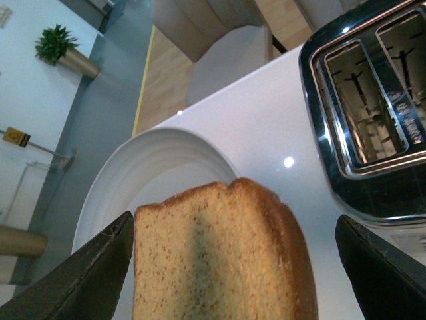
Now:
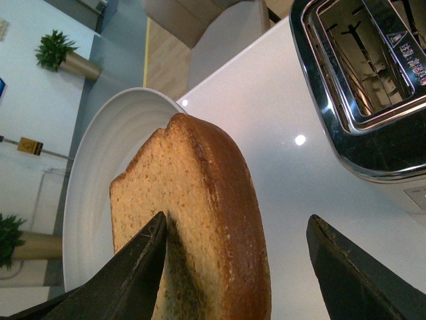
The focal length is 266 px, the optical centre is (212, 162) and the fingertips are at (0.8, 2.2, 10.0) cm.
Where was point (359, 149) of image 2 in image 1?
[354, 193]
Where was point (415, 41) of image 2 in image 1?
[409, 97]
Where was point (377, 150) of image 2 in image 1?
[371, 196]
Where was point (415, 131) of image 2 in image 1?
[405, 184]
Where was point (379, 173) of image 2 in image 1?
[369, 217]
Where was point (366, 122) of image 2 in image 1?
[362, 169]
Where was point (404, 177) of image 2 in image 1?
[392, 225]
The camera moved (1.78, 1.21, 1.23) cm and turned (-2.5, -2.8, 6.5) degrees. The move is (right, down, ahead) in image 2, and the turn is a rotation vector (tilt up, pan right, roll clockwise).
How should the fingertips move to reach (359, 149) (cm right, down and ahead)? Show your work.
In image 1: (354, 193)
Lens distortion: small
Corrected for the turn = (354, 193) rotated by (2.5, 2.8, -6.5) degrees = (373, 165)
Parallax in y = 165 - 149 = 16 px
Pixels from centre = 165 - 162 = 3 px
Depth = (focal length * move down - pixels from centre * move ahead) / parallax = (266 * 1.21 - 3 * 1.23) / 16 = (321.86 - 3.69) / 16 = 318.17 / 16 = 19.9 cm
Right of the camera = (x - centre x) * depth / focal length = (359 - 212) * 19.9 / 266 = 11.0 cm
Down from the camera = (y - centre y) * depth / focal length = (149 - 162) * 19.9 / 266 = -1.0 cm
Offset = (right, down, depth) - fingertips = (11.0, -1.0, 19.9) - (0.8, 2.2, 10.0) = (10.2, -3.2, 9.9) cm
Between the fingers? no
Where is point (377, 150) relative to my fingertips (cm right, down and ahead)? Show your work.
In image 1: (371, 196)
Lens distortion: small
Corrected for the turn = (371, 196) rotated by (2.5, 2.8, -6.5) degrees = (391, 166)
Parallax in y = 166 - 150 = 16 px
Pixels from centre = 166 - 162 = 4 px
Depth = (focal length * move down - pixels from centre * move ahead) / parallax = (266 * 1.21 - 4 * 1.23) / 16 = (321.86 - 4.92) / 16 = 316.94 / 16 = 19.8 cm
Right of the camera ~ 12.4 cm
Down from the camera ~ -1.0 cm
Offset = (right, down, depth) - fingertips = (12.4, -1.0, 19.8) - (0.8, 2.2, 10.0) = (11.6, -3.2, 9.8) cm
Between the fingers? no
